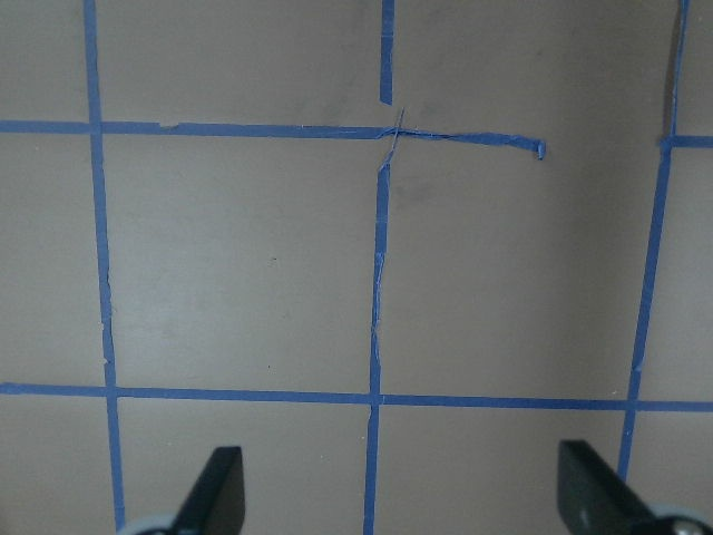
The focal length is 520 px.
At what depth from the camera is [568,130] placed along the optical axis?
438 millimetres

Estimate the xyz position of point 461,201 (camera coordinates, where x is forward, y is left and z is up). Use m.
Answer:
(0.450, -0.089, 0.058)

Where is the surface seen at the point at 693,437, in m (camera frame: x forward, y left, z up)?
(0.490, -0.318, -0.162)

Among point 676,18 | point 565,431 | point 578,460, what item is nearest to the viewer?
point 578,460

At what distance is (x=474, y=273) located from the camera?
462 mm

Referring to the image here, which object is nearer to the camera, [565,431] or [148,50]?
[148,50]

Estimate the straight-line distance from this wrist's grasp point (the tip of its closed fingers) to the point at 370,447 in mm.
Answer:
353

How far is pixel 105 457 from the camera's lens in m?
0.498

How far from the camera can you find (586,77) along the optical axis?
0.430 m

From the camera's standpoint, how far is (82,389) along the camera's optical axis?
0.485 meters

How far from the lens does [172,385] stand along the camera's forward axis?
484 mm

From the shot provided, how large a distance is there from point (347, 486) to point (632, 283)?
326mm

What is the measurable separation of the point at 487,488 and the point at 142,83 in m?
0.484

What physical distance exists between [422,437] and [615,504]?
0.395m

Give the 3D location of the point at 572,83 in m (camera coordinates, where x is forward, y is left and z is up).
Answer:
(0.431, -0.177, 0.154)

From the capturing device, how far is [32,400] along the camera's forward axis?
488 millimetres

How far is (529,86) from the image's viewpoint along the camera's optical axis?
43.2 cm

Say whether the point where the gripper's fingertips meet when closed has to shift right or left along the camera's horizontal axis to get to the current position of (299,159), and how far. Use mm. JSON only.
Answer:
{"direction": "left", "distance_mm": 63}

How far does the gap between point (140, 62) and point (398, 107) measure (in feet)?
0.711

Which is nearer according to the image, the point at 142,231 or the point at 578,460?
the point at 578,460

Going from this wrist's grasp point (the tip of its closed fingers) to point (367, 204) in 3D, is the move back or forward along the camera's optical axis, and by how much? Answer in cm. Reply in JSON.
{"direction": "forward", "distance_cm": 29.1}

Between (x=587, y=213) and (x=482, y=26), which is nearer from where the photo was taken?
(x=482, y=26)

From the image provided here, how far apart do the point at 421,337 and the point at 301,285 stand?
0.119m

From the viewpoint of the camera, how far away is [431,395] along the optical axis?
0.484 meters

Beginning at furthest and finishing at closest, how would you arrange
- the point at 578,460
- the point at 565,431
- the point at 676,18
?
the point at 565,431 → the point at 676,18 → the point at 578,460

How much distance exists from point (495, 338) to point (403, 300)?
0.091 m

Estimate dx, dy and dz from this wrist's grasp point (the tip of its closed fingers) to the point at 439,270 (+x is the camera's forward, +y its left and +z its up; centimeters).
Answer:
(30.2, -6.0, 5.5)
